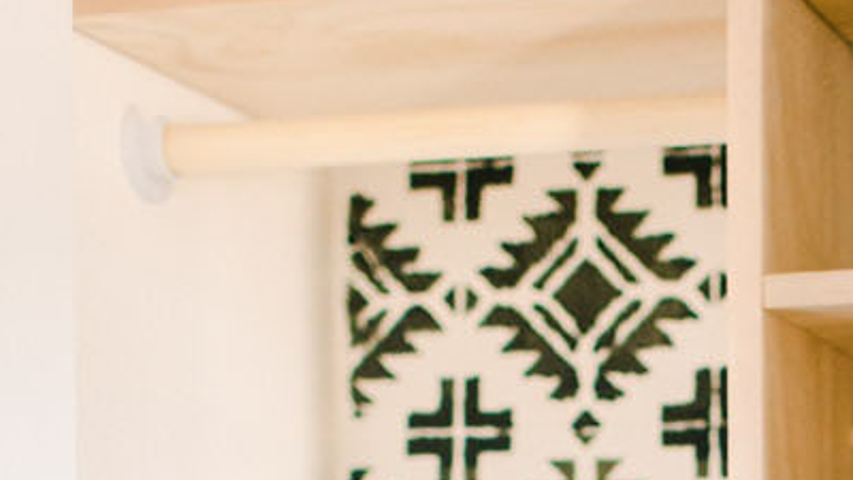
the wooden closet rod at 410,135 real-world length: 0.4 meters
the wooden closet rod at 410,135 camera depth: 2.7 meters
